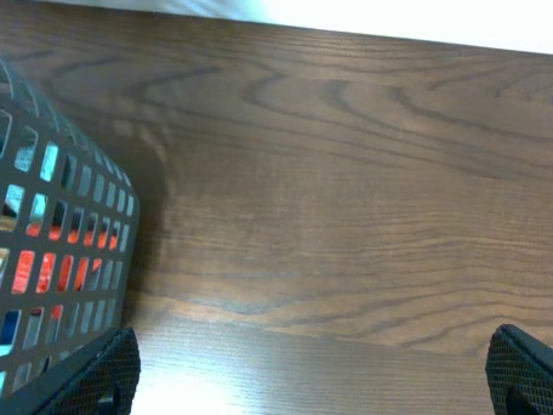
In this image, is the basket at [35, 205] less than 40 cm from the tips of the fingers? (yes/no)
yes

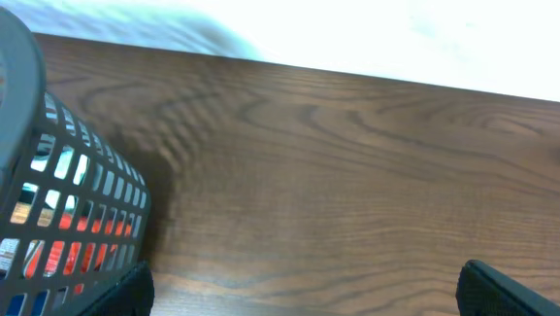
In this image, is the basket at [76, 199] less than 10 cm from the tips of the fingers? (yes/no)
no

